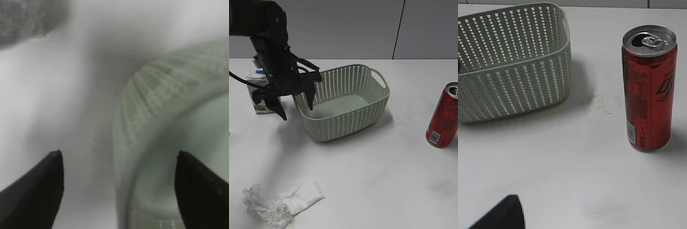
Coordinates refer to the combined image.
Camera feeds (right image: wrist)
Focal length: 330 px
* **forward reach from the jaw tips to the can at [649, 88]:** 218 millimeters
